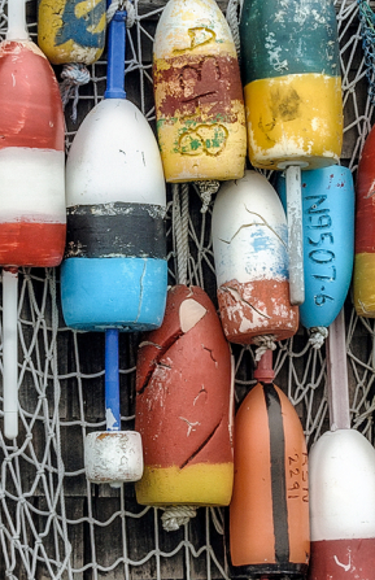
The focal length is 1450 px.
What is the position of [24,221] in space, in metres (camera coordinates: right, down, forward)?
(-0.33, -0.14, 2.91)

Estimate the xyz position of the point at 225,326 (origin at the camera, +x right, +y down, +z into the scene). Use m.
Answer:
(0.08, 0.08, 3.07)

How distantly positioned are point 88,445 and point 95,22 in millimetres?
872

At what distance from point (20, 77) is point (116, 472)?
82 centimetres

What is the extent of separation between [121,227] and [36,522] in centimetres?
66

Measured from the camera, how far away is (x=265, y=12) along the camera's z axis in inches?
121

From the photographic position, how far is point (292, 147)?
302 centimetres

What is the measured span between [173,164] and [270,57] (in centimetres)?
30

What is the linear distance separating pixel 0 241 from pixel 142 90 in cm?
51

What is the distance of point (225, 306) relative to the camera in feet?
10.0

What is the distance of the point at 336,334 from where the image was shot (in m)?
3.23

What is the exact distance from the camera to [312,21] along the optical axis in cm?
306

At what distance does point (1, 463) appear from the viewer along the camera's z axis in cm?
308

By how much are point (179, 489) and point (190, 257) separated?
512 mm

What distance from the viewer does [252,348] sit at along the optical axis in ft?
10.4

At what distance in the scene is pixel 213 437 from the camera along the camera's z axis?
3026 millimetres

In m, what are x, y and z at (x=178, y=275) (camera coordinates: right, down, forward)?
(-0.02, -0.03, 3.15)

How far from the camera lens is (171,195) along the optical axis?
10.3 ft
